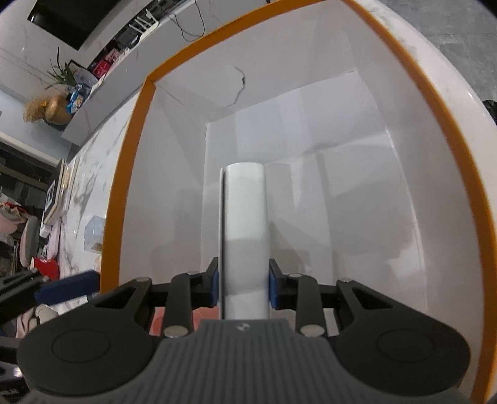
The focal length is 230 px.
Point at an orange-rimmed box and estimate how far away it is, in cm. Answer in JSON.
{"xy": [129, 174], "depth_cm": 20.9}
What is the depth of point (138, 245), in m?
0.200
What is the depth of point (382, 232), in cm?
15.5
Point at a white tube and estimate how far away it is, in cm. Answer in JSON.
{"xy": [246, 223], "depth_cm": 12.7}
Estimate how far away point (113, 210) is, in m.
0.187
